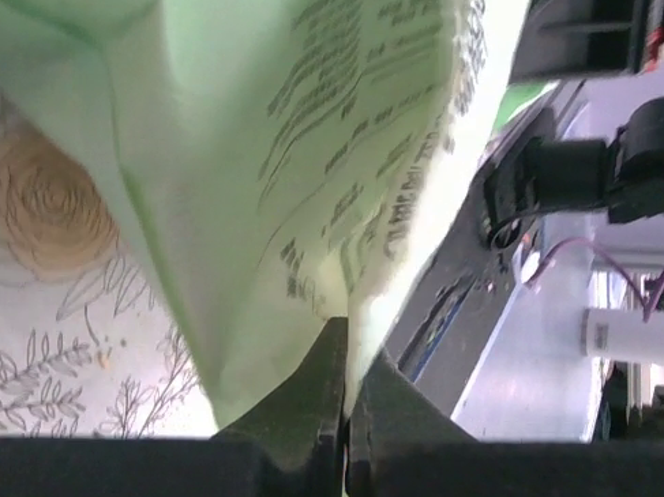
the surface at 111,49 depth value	132 mm
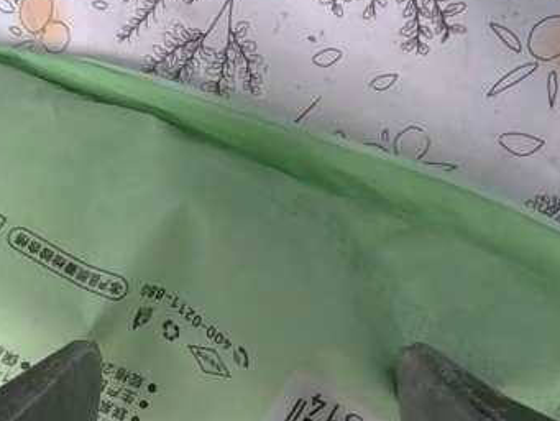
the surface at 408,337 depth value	158 mm
